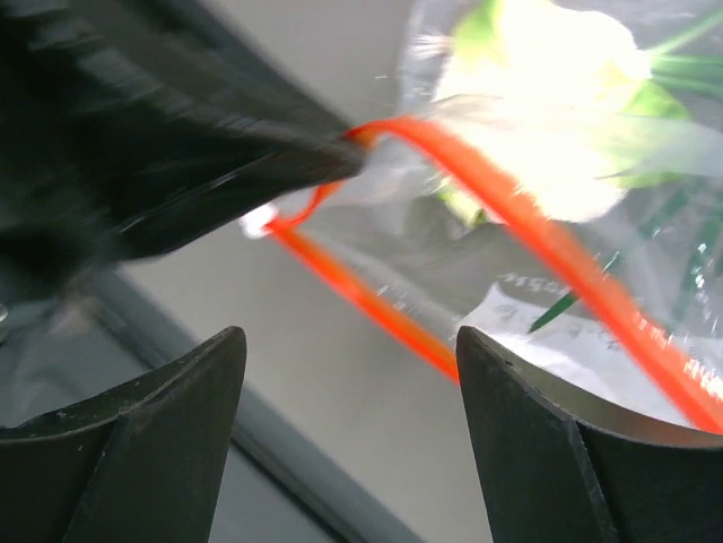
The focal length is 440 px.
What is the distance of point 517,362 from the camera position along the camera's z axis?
11.0 cm

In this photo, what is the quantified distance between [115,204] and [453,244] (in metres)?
0.217

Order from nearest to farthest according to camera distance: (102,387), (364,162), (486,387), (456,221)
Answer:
(486,387)
(364,162)
(456,221)
(102,387)

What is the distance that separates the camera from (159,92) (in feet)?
0.269

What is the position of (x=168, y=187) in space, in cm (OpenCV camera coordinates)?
(-5.2, -2.4, 11.9)

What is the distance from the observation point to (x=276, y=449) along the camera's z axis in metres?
0.305

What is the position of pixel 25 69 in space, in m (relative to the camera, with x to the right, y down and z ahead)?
(-0.056, -0.035, 0.074)

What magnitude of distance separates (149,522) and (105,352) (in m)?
0.286

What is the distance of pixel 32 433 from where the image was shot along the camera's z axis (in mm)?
63

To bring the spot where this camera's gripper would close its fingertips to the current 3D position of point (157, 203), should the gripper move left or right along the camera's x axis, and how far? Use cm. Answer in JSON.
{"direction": "left", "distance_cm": 5.3}

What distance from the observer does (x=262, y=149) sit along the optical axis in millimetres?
117

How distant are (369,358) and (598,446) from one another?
0.779 ft

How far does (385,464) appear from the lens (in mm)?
292

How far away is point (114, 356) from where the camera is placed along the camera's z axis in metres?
0.323

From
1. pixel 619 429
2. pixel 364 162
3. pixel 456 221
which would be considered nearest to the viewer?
pixel 619 429

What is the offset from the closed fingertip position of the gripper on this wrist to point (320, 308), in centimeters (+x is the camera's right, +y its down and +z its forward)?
(-2.4, 0.2, 15.5)

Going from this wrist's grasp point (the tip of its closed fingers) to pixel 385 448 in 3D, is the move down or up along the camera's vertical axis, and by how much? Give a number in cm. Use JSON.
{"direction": "down", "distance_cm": 9.4}

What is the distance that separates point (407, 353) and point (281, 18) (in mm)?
254

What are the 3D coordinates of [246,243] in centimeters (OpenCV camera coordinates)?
(-8.1, -2.2, 31.4)

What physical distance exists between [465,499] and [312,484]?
4.02 inches

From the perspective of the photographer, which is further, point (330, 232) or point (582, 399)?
point (330, 232)

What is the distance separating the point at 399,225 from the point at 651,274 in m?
0.157

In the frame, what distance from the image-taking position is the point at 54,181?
3.39 inches

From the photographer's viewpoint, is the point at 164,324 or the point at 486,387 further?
the point at 164,324

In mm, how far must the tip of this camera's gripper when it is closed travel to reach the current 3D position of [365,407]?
162

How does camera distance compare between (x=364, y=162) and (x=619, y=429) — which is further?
(x=364, y=162)

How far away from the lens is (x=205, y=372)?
0.108m
